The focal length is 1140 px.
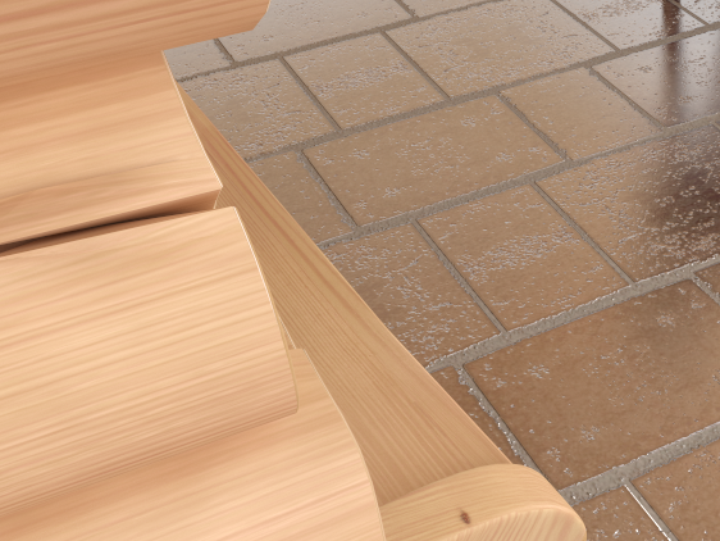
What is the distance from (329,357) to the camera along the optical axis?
1896 millimetres

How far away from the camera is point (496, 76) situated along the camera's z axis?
2.94 metres

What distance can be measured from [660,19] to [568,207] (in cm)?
94

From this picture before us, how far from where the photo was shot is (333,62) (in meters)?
3.04

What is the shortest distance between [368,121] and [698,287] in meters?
0.95

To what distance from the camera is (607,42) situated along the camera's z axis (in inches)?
120

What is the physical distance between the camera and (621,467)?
1.92 meters

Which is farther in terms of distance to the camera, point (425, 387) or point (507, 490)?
point (425, 387)

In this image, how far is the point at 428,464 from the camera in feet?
5.60

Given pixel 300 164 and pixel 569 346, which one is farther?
pixel 300 164

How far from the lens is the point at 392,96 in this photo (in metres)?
2.89

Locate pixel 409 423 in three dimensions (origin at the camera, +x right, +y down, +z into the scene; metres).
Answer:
(0.08, 0.24, 1.77)

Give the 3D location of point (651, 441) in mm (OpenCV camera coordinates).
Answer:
(508, 299, 1960)

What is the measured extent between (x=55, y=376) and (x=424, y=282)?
1.66 meters

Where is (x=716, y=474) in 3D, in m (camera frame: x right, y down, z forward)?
(0.60, 0.35, 1.89)

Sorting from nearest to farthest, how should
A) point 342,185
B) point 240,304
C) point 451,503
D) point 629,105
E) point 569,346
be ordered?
point 240,304
point 451,503
point 569,346
point 342,185
point 629,105

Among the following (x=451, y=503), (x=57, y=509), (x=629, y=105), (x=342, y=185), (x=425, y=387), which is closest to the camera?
(x=57, y=509)

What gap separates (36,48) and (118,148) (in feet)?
0.39

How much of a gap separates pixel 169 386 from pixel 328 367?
3.79 feet

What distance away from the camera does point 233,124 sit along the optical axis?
2.83 meters

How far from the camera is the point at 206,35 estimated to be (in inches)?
26.5

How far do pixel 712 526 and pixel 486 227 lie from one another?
0.86 metres

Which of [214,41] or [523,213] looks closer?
[523,213]
